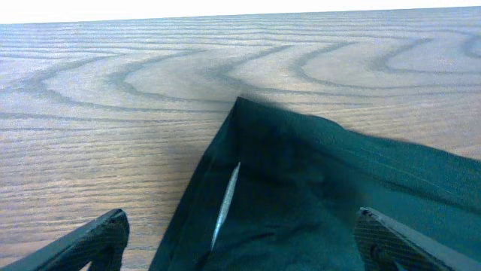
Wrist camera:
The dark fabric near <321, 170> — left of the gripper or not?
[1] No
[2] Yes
[1] No
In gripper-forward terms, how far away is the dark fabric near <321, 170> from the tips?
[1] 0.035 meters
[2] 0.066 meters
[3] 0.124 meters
[3] 0.124 meters
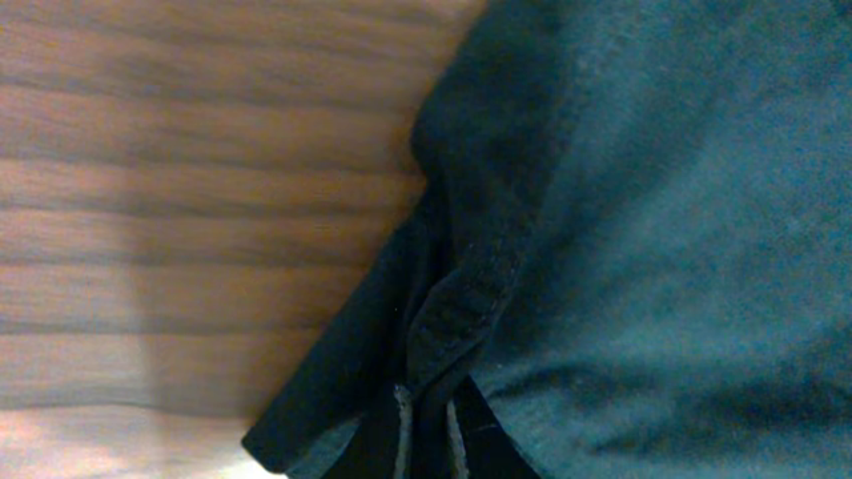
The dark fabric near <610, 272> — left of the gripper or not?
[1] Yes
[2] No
[2] No
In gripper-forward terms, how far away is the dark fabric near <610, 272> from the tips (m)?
0.025 meters
